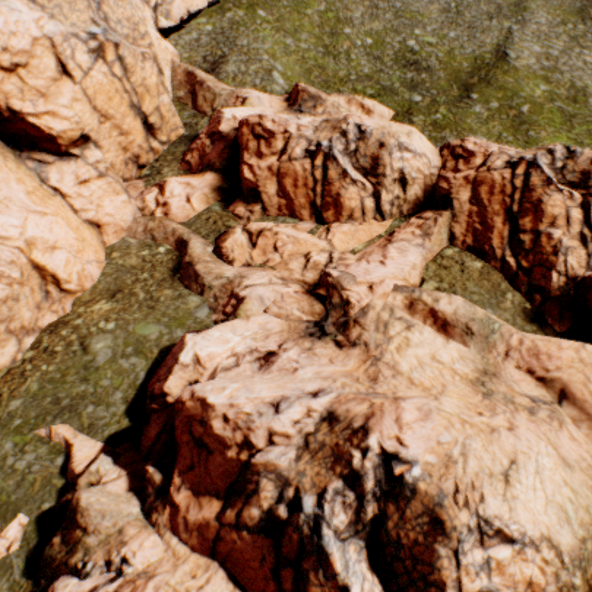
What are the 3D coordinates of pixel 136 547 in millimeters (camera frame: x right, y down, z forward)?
(-6133, 9794, 20748)

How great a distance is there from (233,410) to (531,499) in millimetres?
12217

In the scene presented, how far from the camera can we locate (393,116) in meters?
48.8

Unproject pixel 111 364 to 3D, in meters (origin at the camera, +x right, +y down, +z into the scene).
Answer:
(-10.65, 3.83, 29.75)

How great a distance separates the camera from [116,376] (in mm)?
29126

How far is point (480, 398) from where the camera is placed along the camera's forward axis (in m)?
22.7

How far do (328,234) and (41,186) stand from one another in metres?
21.2

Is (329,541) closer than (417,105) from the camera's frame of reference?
Yes

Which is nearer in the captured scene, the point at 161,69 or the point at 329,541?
the point at 329,541

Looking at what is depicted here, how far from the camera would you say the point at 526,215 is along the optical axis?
1255 inches

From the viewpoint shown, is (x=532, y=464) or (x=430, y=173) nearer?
(x=532, y=464)

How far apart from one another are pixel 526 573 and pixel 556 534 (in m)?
1.74

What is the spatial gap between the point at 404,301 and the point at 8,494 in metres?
22.3

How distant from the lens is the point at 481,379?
24909 mm

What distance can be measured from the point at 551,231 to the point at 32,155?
3824 centimetres

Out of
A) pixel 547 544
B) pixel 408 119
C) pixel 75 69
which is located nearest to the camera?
pixel 547 544

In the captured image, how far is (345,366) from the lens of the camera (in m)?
25.4

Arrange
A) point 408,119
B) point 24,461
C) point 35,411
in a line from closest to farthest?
point 24,461 < point 35,411 < point 408,119

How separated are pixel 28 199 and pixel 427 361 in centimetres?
2853

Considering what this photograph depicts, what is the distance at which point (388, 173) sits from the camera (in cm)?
3644

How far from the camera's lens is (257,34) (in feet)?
181

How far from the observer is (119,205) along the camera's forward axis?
126ft

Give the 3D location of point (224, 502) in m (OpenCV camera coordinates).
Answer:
(-2.73, 8.16, 20.44)
